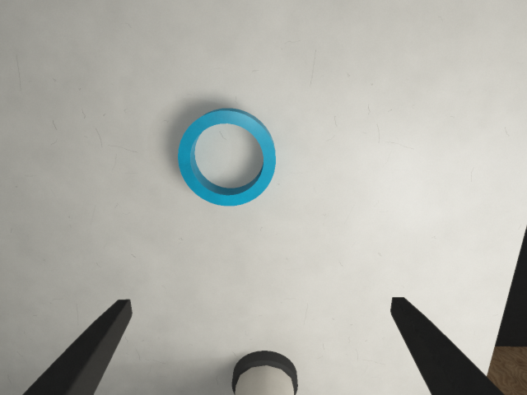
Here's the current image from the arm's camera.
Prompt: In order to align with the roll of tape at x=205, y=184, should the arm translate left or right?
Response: left

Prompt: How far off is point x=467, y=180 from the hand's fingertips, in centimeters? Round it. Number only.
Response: 35

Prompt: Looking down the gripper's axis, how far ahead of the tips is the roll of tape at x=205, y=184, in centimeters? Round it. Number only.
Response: 25

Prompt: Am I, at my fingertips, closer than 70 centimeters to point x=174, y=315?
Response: yes

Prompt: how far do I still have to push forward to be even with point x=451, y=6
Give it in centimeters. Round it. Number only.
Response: 26

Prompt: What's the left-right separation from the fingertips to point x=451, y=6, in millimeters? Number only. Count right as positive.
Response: 180

